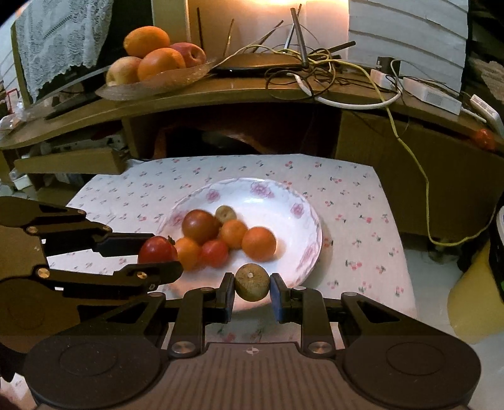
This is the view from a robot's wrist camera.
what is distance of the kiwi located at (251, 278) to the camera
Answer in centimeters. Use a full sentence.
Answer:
The kiwi located at (251, 278) has a depth from the camera of 13.5 centimeters.
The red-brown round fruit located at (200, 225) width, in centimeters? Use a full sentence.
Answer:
The width across the red-brown round fruit located at (200, 225) works out to 4.1 centimeters.
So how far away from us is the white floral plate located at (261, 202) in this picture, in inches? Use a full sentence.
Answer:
The camera is separated from the white floral plate located at (261, 202) by 11.7 inches.
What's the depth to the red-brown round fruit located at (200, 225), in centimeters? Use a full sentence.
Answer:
From where the picture was taken, the red-brown round fruit located at (200, 225) is about 24.2 centimeters away.
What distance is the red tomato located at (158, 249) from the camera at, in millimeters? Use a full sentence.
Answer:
The red tomato located at (158, 249) lies at roughly 162 millimeters from the camera.
